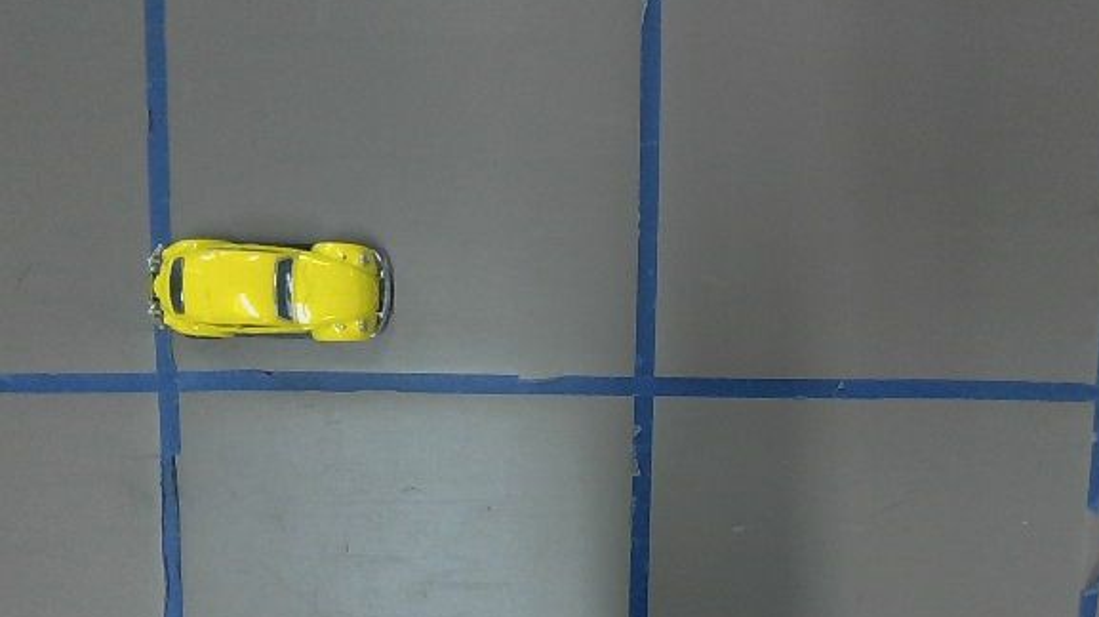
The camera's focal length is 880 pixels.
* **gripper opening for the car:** 4.2 cm
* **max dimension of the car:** 11.5 cm
